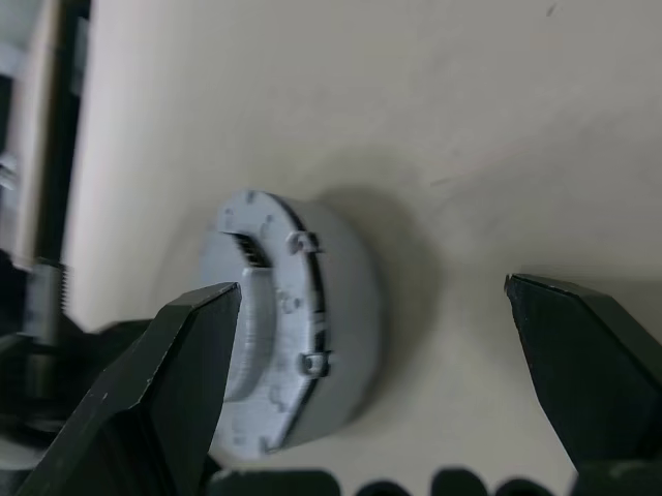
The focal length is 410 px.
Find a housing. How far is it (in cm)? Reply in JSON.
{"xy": [301, 330], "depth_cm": 11.0}
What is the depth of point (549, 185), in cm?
9.7
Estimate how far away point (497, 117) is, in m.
0.107
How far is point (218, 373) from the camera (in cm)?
8.6
